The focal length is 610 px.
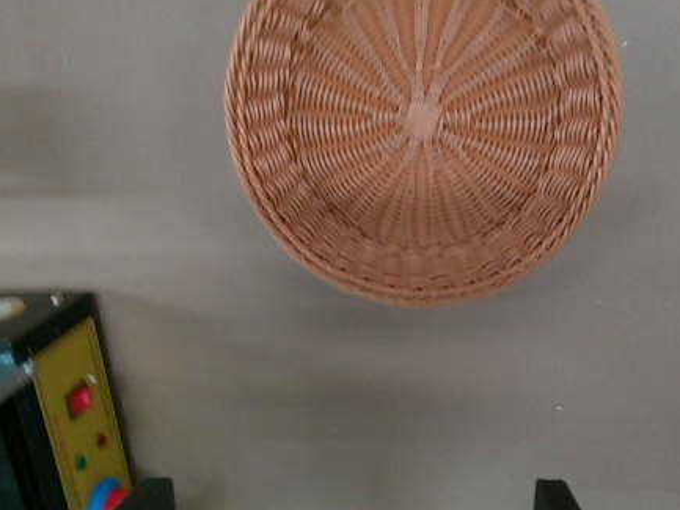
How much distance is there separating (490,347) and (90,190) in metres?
0.392

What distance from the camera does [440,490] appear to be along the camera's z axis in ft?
2.006

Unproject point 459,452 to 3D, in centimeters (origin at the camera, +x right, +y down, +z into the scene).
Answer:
(12.1, 20.0, 59.5)

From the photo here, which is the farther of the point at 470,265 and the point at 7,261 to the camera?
the point at 7,261

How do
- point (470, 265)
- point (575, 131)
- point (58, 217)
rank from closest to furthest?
point (575, 131), point (470, 265), point (58, 217)

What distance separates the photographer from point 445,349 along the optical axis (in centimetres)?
56.5

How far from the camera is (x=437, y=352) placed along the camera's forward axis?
1.860 feet

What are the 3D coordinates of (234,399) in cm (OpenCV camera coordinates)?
(-10.4, 14.6, 61.9)

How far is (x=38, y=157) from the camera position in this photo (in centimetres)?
57.7

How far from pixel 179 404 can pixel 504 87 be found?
0.435m

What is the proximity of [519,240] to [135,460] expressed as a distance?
46.5 centimetres

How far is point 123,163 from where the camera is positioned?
565 mm

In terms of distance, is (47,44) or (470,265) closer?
(470,265)

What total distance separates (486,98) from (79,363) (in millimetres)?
424

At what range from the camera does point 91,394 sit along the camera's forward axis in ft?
1.925

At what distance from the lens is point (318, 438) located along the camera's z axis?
61.7 centimetres

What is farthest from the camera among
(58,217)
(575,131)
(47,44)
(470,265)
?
(58,217)

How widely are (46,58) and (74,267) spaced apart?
18.5cm

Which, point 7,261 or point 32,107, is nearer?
point 32,107

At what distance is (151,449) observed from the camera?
2.144 feet

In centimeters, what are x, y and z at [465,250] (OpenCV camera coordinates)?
(10.7, -0.4, 50.8)

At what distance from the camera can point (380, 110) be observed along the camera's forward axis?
0.503 metres

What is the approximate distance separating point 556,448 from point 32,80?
58.3cm
